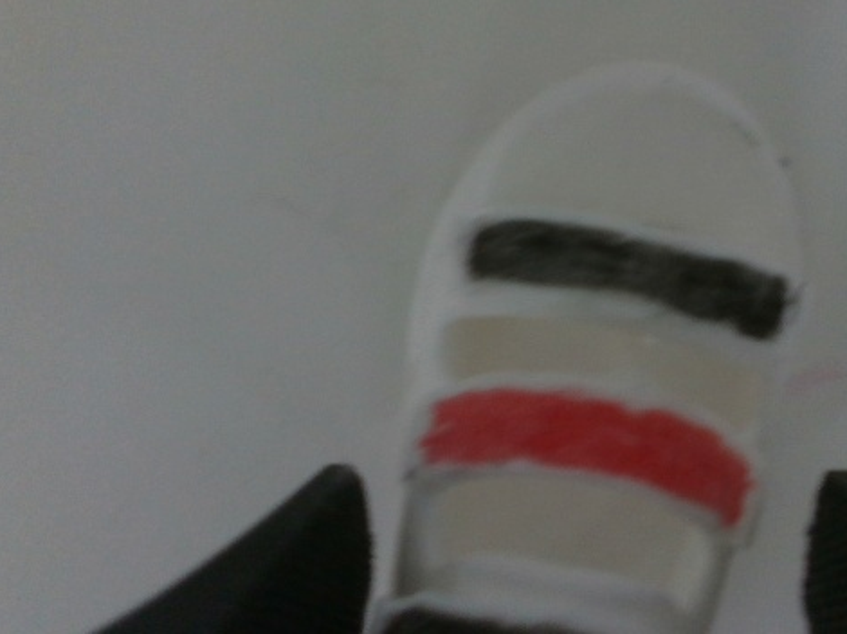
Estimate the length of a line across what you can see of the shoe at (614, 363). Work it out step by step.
Real span ≈ 6.6 cm
Edges: (410, 336), (772, 384)
Apparent span = √((772 − 410)² + (384 − 336)²) = 365 px
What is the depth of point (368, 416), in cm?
15.1
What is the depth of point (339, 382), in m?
0.150
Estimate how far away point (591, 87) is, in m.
0.143
